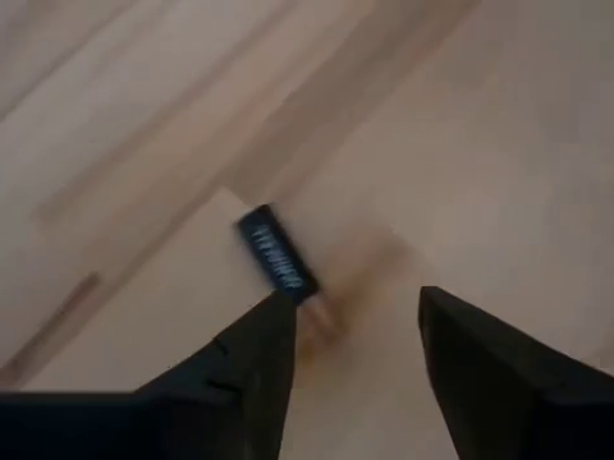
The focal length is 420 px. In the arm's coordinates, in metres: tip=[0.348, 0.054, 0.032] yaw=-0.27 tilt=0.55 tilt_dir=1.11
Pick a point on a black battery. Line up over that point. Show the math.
Black battery: pixel (276, 253)
Going straight down, the gripper lands at: (337, 307)
Error right in the image ≈ -0.021 m
Error up in the image ≈ 0.016 m
Image right, in the arm's axes = (cos(yaw), sin(yaw)) = (cos(-0.27), sin(-0.27)) = (0.964, -0.267)
Image up, in the arm's axes = (-sin(yaw), cos(yaw)) = (0.267, 0.964)
Move = error right × image right + error up × image up = -0.021 × (0.964, -0.267) + 0.016 × (0.267, 0.964) = (-0.016, 0.021) m
Target = tip + move = (0.348, 0.054) + (-0.016, 0.021) = (0.332, 0.075) m
Length of the move = √((-0.016)² + 0.021²) = 0.026 m
Lined up to begin with (within 0.02 m)? 0.026 ≥ 0.02, so no
